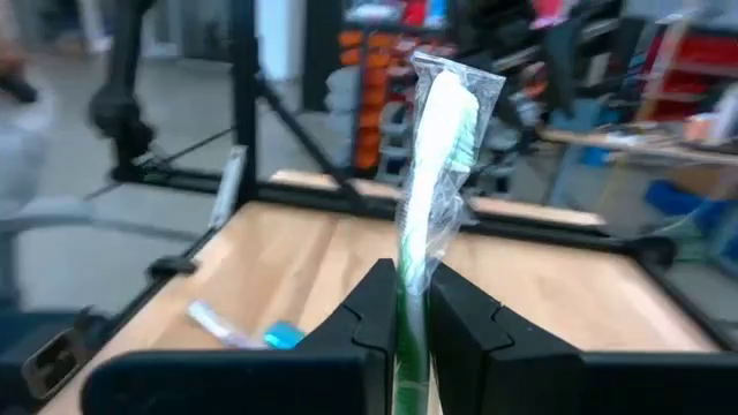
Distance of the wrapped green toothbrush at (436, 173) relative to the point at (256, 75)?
23.8 inches.
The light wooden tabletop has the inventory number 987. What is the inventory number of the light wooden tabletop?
987
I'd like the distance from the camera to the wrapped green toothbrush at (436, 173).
3.8 inches.
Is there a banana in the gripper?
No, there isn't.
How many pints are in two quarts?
Four pints
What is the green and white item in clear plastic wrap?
A toothbrush
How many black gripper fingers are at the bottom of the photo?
There are two black gripper fingers.
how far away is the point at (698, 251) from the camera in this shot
100.2 inches.
